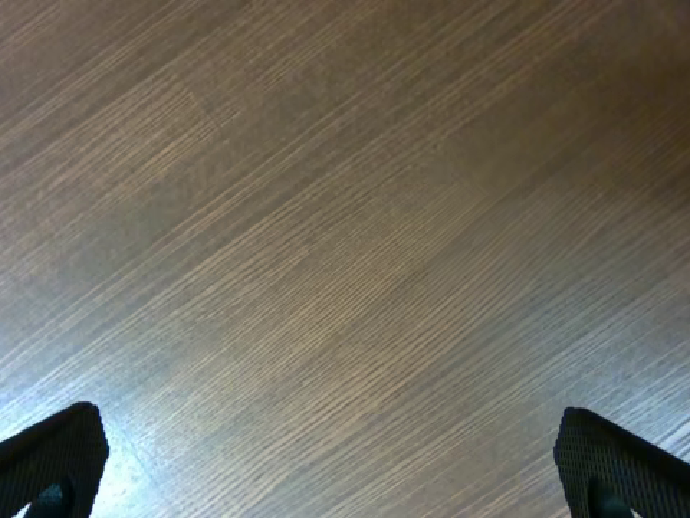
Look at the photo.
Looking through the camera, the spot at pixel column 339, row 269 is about 289 millimetres away.
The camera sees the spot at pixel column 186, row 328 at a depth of 290 millimetres.
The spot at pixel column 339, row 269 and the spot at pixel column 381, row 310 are 36 millimetres apart.
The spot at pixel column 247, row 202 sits 291 millimetres from the camera.
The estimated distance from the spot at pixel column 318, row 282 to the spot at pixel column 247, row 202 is 67 millimetres.
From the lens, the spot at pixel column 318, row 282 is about 289 millimetres away.
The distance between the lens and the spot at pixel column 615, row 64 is 289 millimetres.
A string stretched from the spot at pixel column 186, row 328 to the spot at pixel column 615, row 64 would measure 313 millimetres.
